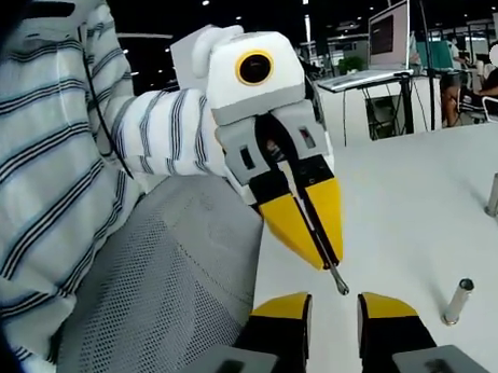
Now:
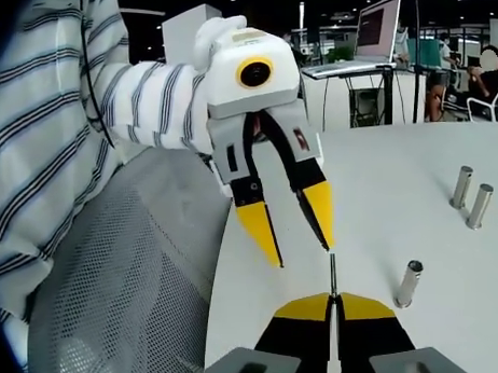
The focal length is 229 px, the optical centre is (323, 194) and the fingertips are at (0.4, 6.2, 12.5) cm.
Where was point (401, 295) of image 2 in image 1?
[449, 312]
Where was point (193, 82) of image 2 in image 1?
[199, 103]
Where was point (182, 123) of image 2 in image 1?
[194, 146]
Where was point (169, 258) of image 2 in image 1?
[202, 285]
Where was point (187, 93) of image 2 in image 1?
[194, 115]
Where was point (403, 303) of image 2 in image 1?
[451, 320]
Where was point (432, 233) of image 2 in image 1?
[472, 244]
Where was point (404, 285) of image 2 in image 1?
[453, 303]
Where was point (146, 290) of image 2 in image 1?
[180, 321]
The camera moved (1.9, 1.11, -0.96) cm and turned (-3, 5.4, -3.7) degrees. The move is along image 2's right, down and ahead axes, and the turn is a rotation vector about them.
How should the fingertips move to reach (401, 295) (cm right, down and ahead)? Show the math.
In image 1: (449, 312)
Lens distortion: too large to triangulate
Depth by eye ≈ 19.2 cm
Right of the camera ≈ 7.4 cm
Down from the camera ≈ 9.5 cm
Offset = (right, down, depth) - fingertips = (7.4, 9.5, 19.2) - (0.4, 6.2, 12.5) = (7.0, 3.3, 6.7) cm
Is that point where the fingertips would close? no
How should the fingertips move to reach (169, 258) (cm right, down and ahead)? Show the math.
In image 1: (202, 285)
Lens distortion: too large to triangulate
Depth by eye ≈ 24.2 cm
Right of the camera ≈ -20.1 cm
Down from the camera ≈ 8.4 cm
Offset = (right, down, depth) - fingertips = (-20.1, 8.4, 24.2) - (0.4, 6.2, 12.5) = (-20.5, 2.2, 11.7) cm
Is that point where the fingertips would close? no
